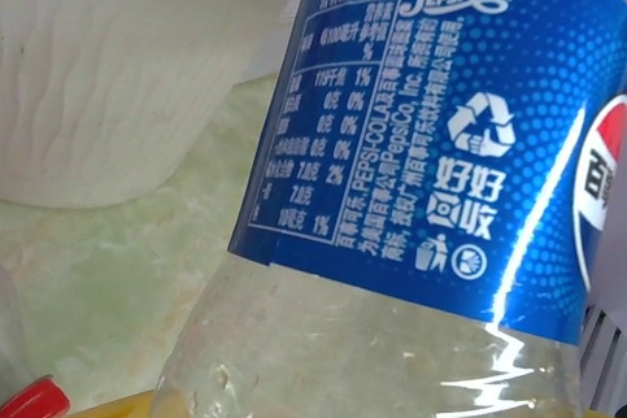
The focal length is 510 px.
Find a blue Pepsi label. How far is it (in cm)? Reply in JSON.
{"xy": [438, 155], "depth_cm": 6.4}
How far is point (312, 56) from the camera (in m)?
0.076
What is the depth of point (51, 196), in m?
0.331
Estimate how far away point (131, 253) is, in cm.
35.3
